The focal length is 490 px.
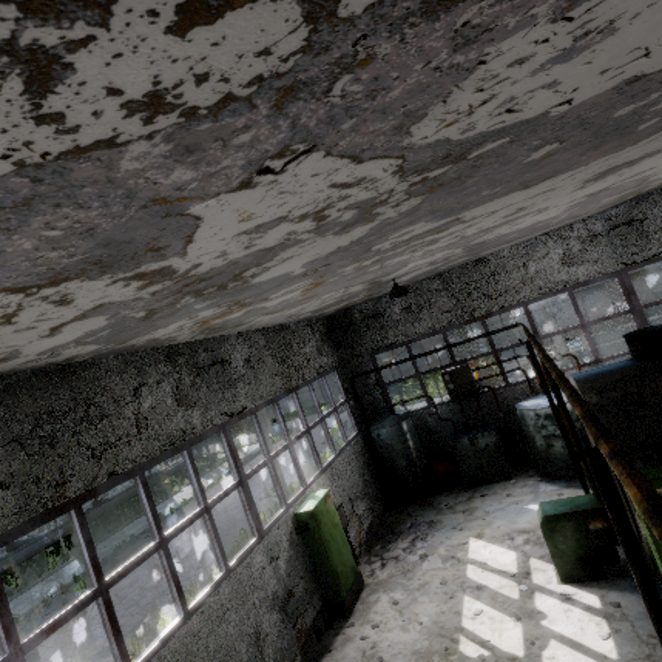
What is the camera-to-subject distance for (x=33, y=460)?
19.1 ft

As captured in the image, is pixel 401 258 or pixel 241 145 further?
pixel 401 258

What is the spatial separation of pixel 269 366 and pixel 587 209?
8.83m

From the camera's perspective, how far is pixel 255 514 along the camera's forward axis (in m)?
10.1

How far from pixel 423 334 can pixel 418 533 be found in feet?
21.5

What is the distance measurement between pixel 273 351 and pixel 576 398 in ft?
29.8

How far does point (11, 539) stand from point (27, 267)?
427cm

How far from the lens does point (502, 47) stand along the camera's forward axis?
2.40 meters

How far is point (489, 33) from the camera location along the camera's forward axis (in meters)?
2.22

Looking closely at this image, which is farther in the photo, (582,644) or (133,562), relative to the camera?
(582,644)

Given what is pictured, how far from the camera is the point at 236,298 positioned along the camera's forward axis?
265 inches

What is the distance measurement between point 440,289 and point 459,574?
9045mm

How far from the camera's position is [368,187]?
12.6ft

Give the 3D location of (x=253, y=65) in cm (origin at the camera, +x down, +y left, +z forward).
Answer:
(-95, 28, 174)

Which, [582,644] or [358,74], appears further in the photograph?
[582,644]

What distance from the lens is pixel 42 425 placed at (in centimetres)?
610

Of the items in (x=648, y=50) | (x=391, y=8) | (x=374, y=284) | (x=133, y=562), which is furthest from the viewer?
(x=374, y=284)

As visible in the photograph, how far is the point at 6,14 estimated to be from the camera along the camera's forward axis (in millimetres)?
1115

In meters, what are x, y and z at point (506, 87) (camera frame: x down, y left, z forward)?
(-1.37, -0.96, 2.92)

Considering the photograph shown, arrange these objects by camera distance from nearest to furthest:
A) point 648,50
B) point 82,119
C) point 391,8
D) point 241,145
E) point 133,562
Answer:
point 82,119
point 391,8
point 241,145
point 648,50
point 133,562

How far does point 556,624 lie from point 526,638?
0.59 m

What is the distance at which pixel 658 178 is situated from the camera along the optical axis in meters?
11.8

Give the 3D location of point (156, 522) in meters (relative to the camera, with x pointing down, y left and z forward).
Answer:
(3.00, 2.77, 7.48)
